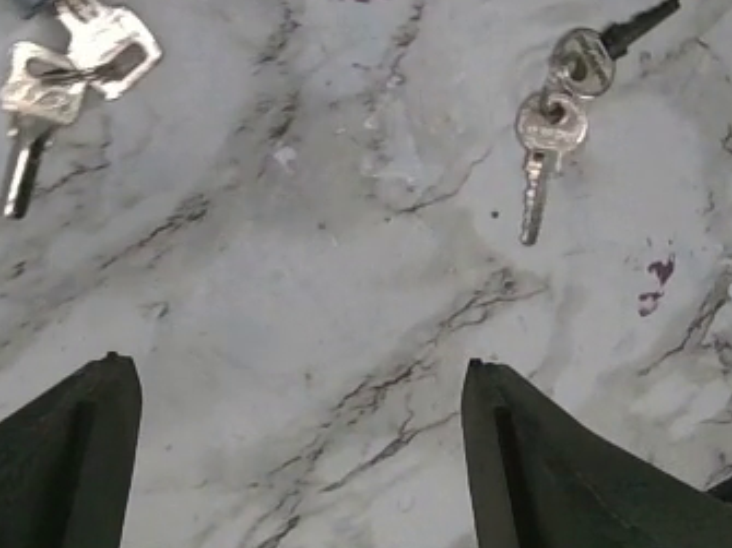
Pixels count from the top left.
Would you say the key at pixel <553, 127> is left or right of the gripper? -> right
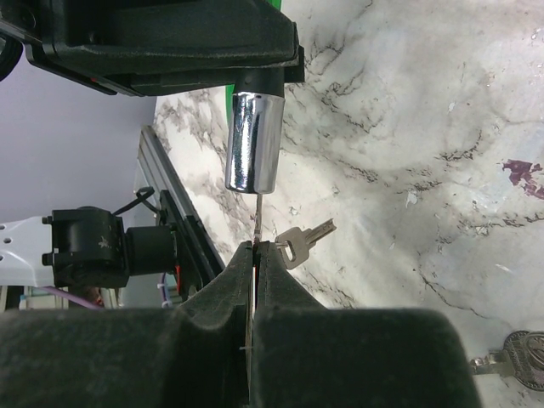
Would you say the small silver key at pixel <295, 241> is left or right of the gripper? -> right
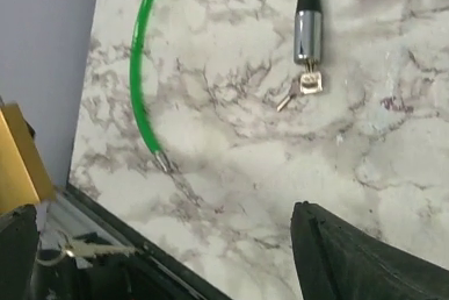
Would you say the padlock is left or right of the gripper? -> left
